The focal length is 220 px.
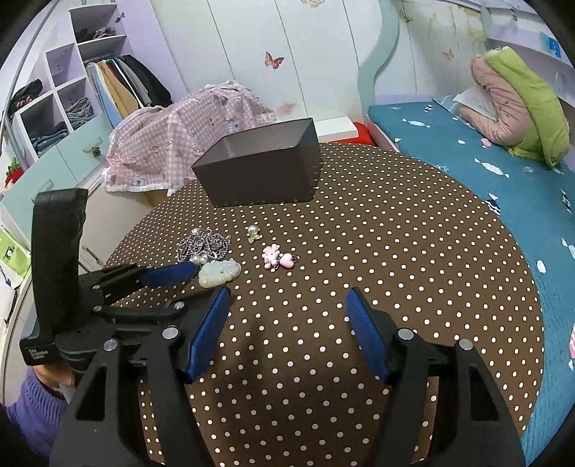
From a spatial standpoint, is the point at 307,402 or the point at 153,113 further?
the point at 153,113

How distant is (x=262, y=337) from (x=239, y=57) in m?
1.518

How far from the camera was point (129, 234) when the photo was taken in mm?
335

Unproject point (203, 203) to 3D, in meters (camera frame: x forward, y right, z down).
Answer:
(0.317, -0.127, -0.046)

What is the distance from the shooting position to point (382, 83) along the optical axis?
1097mm

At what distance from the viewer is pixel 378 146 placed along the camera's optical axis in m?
1.146

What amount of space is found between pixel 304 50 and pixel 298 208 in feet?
4.404

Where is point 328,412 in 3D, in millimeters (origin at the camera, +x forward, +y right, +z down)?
(100, 25, 107)

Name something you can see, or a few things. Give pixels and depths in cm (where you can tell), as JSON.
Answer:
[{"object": "blue bed", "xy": [468, 150], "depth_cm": 67.3}, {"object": "pink checked cloth", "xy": [173, 144], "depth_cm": 70.3}, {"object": "purple sleeve", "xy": [33, 405]}]

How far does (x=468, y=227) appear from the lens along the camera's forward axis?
0.155 m

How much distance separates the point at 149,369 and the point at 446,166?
911mm

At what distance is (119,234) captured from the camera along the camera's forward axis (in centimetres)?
81.3

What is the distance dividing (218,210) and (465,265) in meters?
0.287

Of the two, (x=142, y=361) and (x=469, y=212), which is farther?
(x=469, y=212)

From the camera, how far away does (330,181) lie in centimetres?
26.2

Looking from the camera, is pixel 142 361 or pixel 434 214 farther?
pixel 434 214

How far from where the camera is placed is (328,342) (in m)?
0.134

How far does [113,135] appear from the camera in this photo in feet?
2.549
